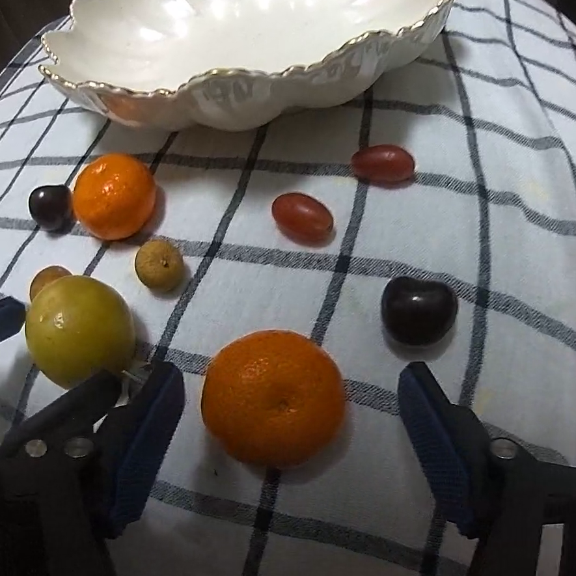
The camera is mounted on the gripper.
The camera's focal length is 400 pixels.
Side to side, the width of the orange at pixel (272, 390) is about 1.7 inches.
Between the bowl at pixel (258, 23) and the orange at pixel (272, 390), the nearer to the camera turns out to be the orange.
